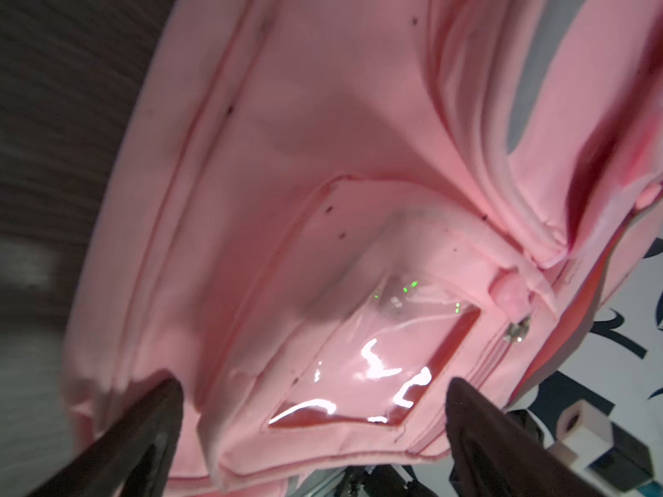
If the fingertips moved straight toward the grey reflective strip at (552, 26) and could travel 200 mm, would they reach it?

Yes.

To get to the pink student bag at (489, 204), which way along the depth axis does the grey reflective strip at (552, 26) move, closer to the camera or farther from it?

Farther.

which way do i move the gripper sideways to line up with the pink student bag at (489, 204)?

Right.

